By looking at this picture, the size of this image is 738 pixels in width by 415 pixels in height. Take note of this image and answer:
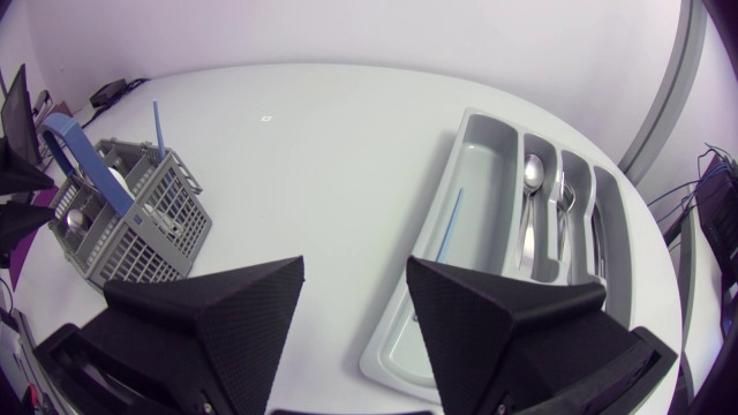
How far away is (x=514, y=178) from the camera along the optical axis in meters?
0.266

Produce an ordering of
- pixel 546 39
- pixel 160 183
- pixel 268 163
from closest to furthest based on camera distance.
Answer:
1. pixel 160 183
2. pixel 268 163
3. pixel 546 39

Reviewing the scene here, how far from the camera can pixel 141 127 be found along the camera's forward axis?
18.55 inches

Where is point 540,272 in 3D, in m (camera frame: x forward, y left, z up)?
(0.225, -0.196, -0.085)

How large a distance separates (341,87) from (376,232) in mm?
348

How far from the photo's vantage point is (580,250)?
0.769ft

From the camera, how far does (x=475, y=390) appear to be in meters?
0.053

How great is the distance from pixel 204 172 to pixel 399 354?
0.357 metres

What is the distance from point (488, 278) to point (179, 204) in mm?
273

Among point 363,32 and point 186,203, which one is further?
point 363,32

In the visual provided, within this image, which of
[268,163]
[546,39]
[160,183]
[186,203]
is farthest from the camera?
[546,39]

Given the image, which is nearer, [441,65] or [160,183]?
[160,183]

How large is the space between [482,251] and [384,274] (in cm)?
11.1

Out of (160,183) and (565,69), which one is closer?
(160,183)

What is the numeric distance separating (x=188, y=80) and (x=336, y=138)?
0.603m

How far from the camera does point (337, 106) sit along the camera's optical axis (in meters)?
0.452

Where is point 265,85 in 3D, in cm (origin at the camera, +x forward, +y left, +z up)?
(52.9, 20.8, 24.4)

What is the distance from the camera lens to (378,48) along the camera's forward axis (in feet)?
1.838

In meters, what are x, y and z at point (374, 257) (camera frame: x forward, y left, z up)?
(0.263, -0.016, -0.065)

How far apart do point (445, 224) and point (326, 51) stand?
53.1cm

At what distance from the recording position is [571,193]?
285mm

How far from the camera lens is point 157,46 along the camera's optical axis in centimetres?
61.1

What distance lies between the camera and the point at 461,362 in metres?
0.063
